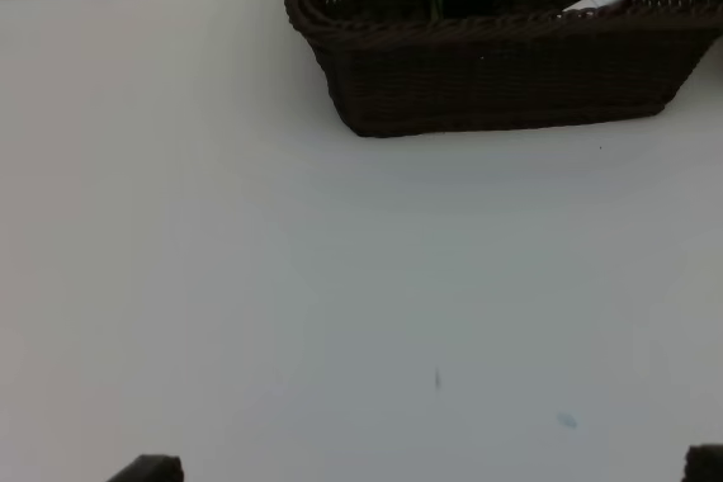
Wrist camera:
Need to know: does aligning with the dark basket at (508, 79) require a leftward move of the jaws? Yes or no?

No.

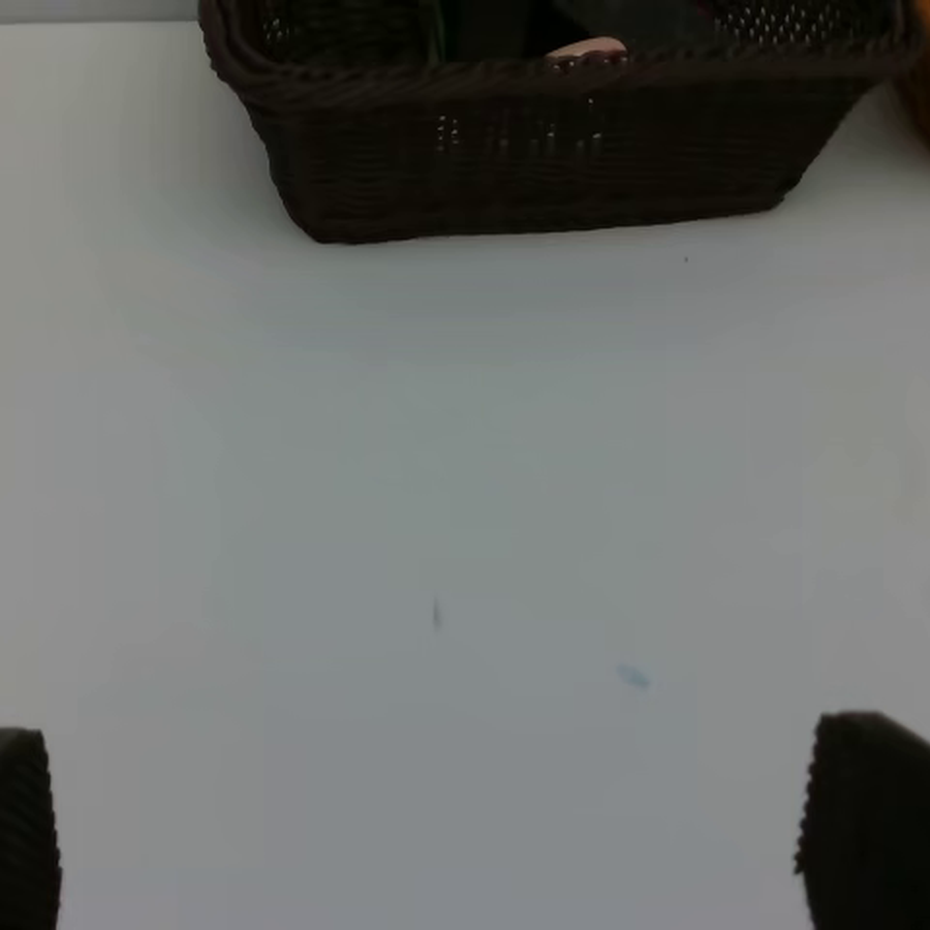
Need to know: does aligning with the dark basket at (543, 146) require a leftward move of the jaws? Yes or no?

No.

